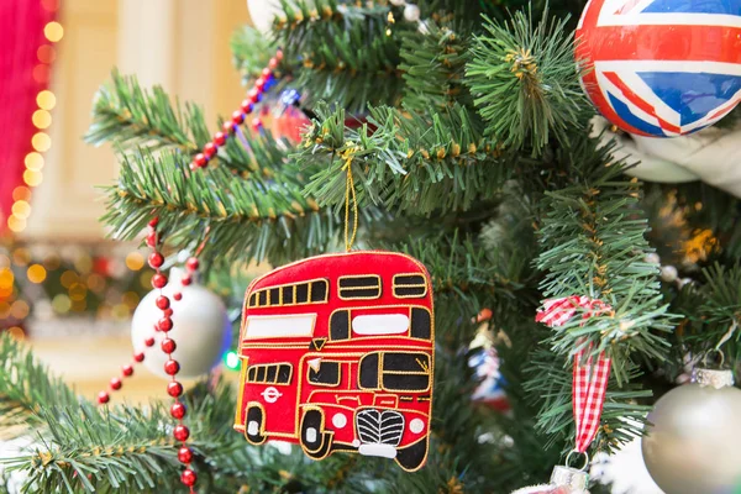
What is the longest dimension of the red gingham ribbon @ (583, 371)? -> around 7.2 cm
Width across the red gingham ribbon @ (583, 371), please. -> Something like 1.7 cm.
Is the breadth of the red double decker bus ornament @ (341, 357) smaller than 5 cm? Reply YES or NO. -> NO.
